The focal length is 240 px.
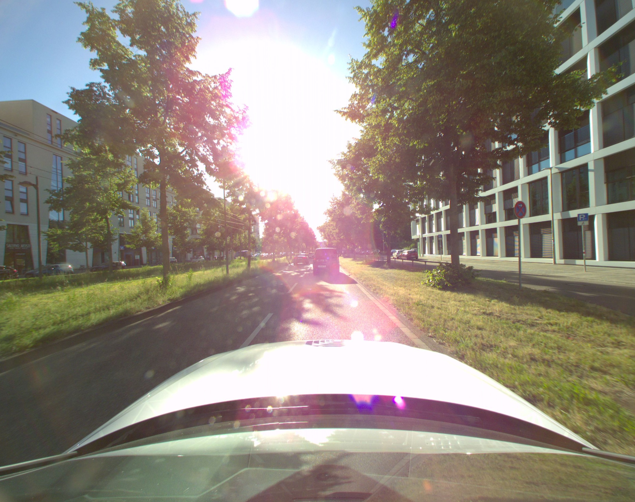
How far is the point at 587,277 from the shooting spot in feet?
37.0

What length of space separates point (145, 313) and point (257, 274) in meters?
10.00

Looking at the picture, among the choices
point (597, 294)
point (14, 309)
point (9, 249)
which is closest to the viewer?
point (14, 309)

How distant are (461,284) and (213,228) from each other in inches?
1422

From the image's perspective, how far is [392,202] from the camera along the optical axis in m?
16.6

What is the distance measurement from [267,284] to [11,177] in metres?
14.0

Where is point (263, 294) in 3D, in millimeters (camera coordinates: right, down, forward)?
(-2122, 1615, 8683)

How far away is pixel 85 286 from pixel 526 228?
30.7m

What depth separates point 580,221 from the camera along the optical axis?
13418mm

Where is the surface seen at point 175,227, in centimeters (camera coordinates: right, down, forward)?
(-1674, -249, 2711)

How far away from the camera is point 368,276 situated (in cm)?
1285

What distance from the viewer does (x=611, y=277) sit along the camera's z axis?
35.6ft

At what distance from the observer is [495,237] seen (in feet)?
79.4

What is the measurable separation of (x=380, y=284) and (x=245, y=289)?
18.4 ft

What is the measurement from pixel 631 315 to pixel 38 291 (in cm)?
2059

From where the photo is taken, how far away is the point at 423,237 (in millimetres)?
41679

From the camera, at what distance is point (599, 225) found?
48.8ft

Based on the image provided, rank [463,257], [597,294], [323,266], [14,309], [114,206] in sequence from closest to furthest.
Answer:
[14,309] < [597,294] < [323,266] < [114,206] < [463,257]

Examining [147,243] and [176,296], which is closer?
[176,296]

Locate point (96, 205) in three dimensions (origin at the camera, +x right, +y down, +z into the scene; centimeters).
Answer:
(-1778, -346, 1876)

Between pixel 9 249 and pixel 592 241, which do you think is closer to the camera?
pixel 592 241

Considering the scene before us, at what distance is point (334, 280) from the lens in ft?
41.5

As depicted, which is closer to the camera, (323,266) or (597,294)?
(597,294)
